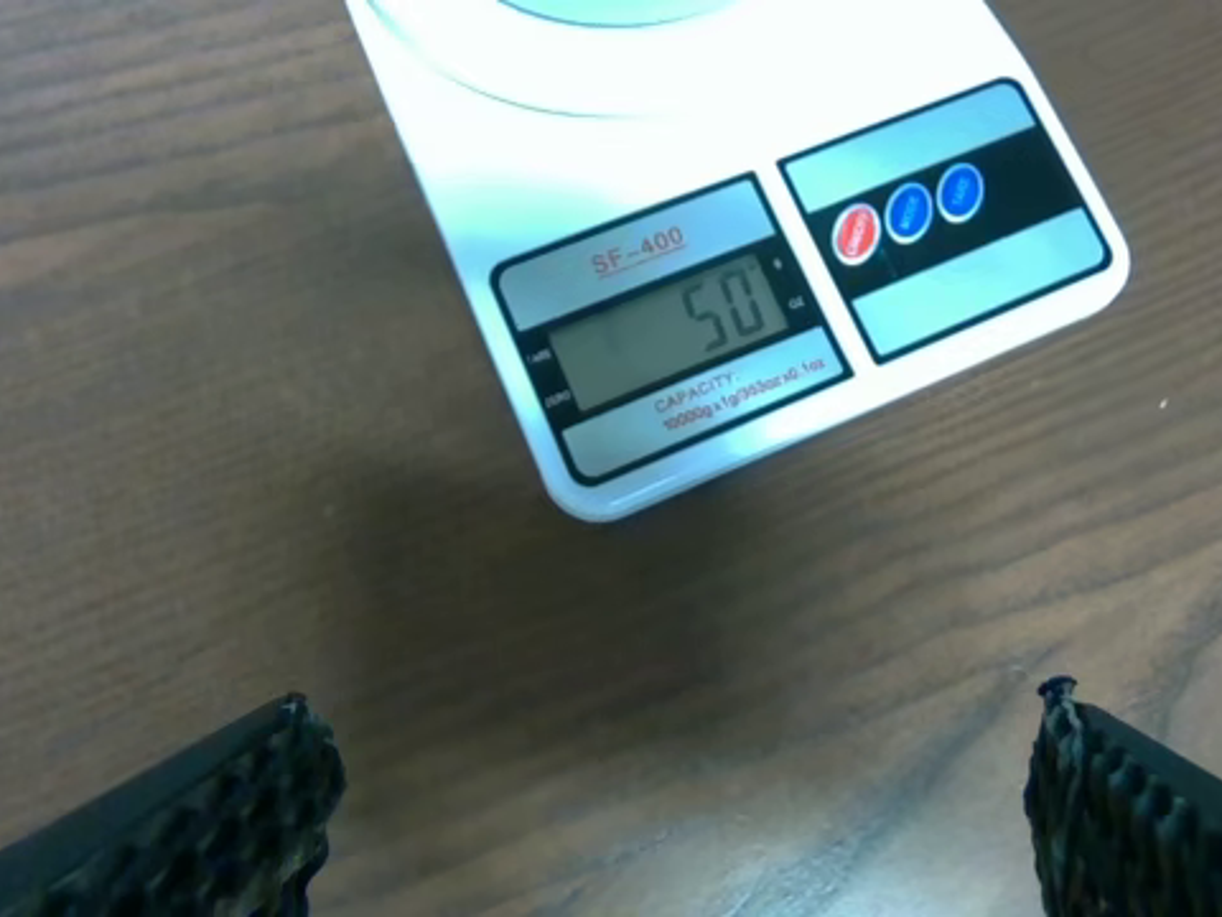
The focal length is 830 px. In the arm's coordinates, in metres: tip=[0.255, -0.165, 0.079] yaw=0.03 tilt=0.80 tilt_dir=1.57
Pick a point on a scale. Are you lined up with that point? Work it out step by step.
Scale: pixel (767, 202)
Spot straight below the gripper: (662, 751)
Gap right in the image ≈ 0.022 m
Gap up in the image ≈ 0.123 m
Image right, in the arm's axes = (cos(yaw), sin(yaw)) = (cos(0.03), sin(0.03)) = (1.000, 0.030)
Image up, in the arm's axes = (-sin(yaw), cos(yaw)) = (-0.030, 1.000)
Move = gap right × image right + gap up × image up = 0.022 × (1.000, 0.030) + 0.123 × (-0.030, 1.000) = (0.018, 0.124) m
Goal = tip + move = (0.255, -0.165) + (0.018, 0.124) = (0.273, -0.041) m
Length of the move = √(0.018² + 0.124²) = 0.125 m
Lined up (within 0.02 m)? 0.125 ≥ 0.02, so no
